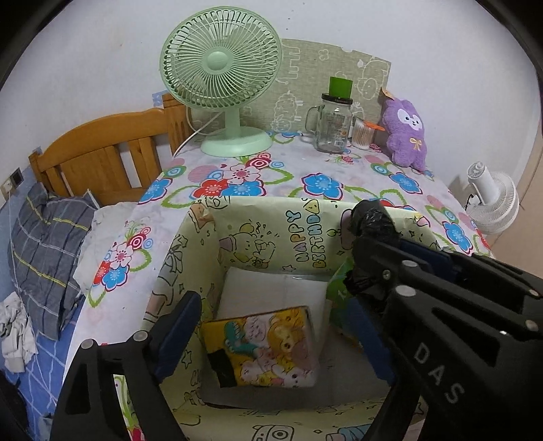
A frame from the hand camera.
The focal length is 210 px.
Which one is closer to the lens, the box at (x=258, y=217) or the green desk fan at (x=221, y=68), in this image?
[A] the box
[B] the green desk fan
A
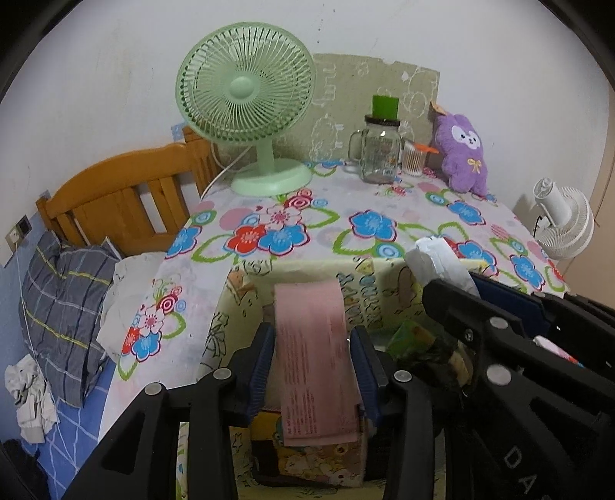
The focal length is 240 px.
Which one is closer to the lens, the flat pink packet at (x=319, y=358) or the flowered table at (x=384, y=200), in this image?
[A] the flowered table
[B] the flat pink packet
B
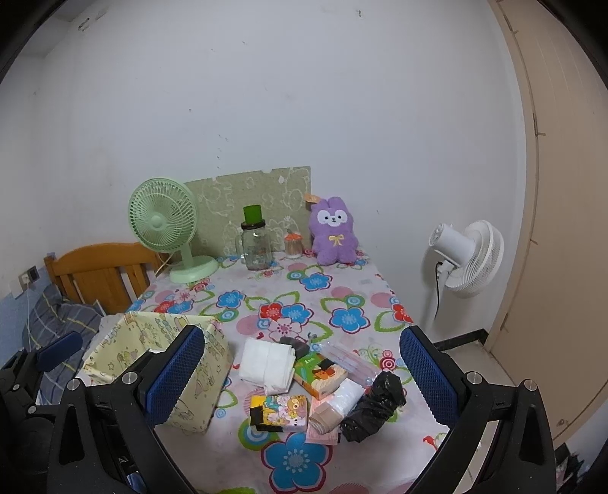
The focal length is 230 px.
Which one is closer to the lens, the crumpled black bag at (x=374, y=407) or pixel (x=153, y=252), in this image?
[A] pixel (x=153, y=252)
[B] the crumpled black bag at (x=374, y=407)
B
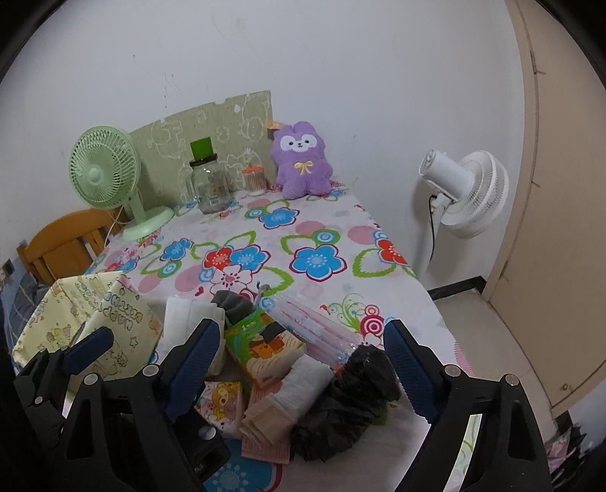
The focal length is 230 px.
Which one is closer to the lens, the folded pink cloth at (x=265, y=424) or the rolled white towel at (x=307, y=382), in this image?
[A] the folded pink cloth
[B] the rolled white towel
A
